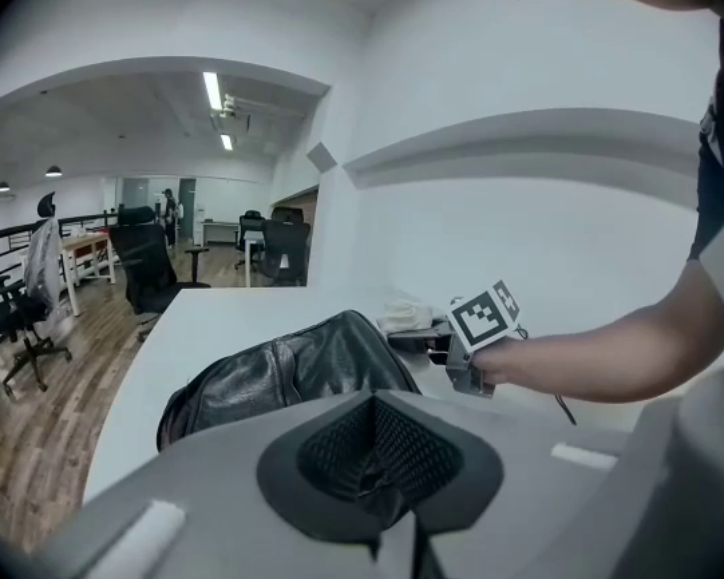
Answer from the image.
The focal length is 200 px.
i need the depth for the spot at (443, 162)
Measure in centimetres. Leave out the unit. 82.7
what is distance of the spot at (548, 214) to the camera
Measure in centimetres. Leave out the unit. 48.9
How far does the camera sit from the spot at (246, 248) in centimetres? Leave out the unit. 248.9
Distance of the spot at (233, 346) from the lens in centimetres? Leave out the unit. 39.2
The spot at (482, 302) is how far from the camera in centimetres? Leave out the unit. 21.5
